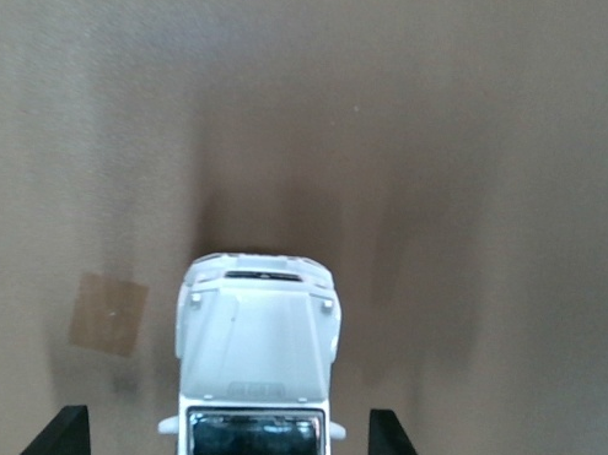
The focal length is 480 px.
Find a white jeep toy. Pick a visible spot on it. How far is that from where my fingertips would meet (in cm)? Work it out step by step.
Where the fingertips would meet: pixel (233, 421), depth ≈ 16.4 cm
White jeep toy: pixel (257, 314), depth ≈ 13.4 cm
Ahead = object depth - fingertip depth = 13.4 - 16.4 = -3.0 cm
Right of the fingertips ≈ 0.9 cm
Down from the fingertips ≈ -4.1 cm
Total distance = √(ahead² + right² + down²) = √((-3.0)² + 0.9² + (-4.1)²) = 5.2 cm
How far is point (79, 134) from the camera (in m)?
0.151
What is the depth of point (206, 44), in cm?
14.6
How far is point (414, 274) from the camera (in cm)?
17.3
